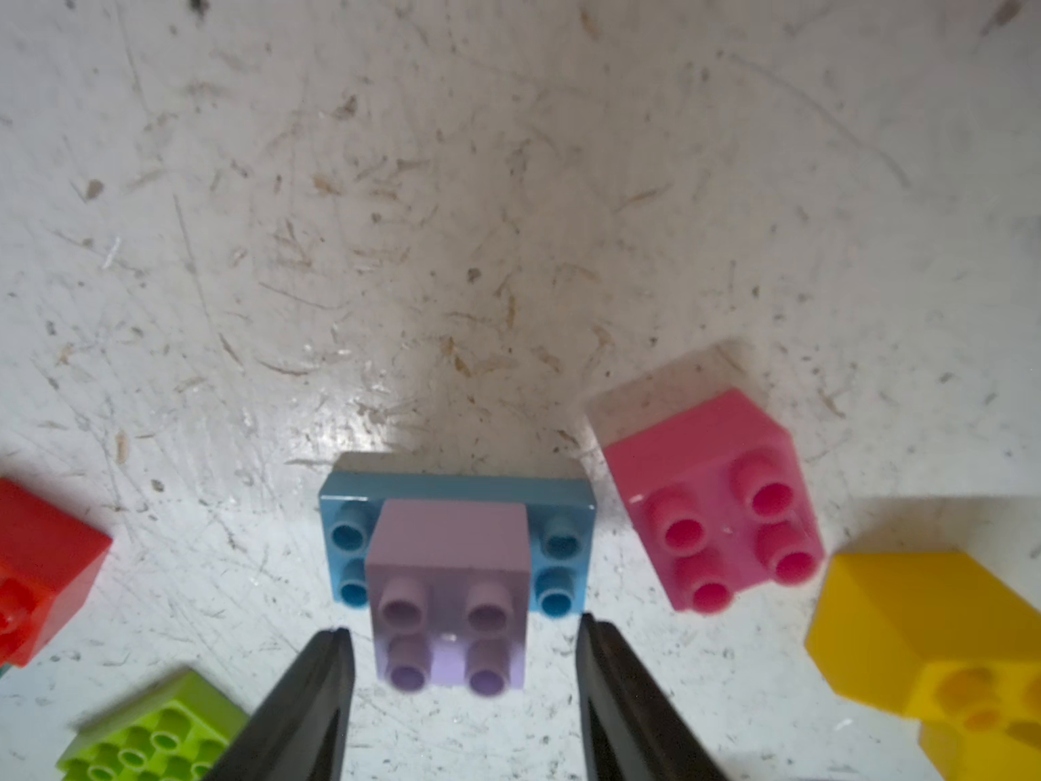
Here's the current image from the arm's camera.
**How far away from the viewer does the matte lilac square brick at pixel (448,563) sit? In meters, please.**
0.087 m

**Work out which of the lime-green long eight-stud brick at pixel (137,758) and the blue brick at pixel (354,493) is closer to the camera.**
the blue brick

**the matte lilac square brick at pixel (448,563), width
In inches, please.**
1.2 in

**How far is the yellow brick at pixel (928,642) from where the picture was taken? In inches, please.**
3.6 in

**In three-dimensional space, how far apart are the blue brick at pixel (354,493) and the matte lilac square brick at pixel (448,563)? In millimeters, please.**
29 mm

